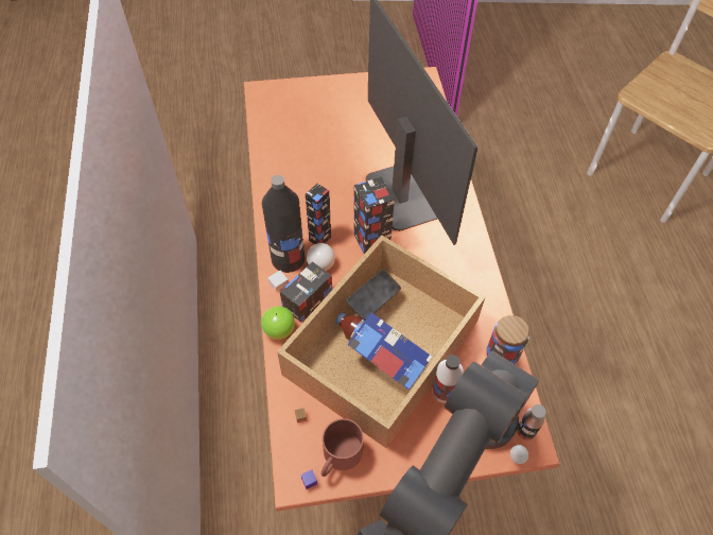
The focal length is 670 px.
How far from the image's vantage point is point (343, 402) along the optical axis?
4.770ft

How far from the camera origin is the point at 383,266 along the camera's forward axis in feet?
5.75

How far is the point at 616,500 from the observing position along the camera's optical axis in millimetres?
2216

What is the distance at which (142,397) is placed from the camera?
162.7cm

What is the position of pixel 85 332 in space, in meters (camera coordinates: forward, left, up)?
(1.263, 0.501, -0.121)

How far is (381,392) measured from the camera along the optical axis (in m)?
1.56

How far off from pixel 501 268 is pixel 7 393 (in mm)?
1901

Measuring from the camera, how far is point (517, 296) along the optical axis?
2658mm

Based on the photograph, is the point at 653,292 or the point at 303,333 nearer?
the point at 303,333

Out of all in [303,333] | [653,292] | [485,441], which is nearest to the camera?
[485,441]

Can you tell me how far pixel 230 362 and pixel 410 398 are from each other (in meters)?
1.21

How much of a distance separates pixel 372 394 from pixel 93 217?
71.8cm

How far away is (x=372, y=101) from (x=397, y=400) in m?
0.85

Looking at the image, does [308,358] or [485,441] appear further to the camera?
[308,358]

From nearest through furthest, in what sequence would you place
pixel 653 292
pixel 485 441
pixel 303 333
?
1. pixel 485 441
2. pixel 303 333
3. pixel 653 292

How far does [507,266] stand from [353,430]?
1.45 metres

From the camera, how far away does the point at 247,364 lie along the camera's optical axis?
2.49m

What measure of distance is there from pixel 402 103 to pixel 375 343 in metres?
0.61

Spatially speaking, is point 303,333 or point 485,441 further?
point 303,333

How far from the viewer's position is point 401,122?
166.5 cm

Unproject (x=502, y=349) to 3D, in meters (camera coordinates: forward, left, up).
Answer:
(1.528, -0.334, -0.188)

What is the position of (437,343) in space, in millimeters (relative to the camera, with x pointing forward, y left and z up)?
(1635, -198, -185)

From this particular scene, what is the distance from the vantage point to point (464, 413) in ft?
3.81
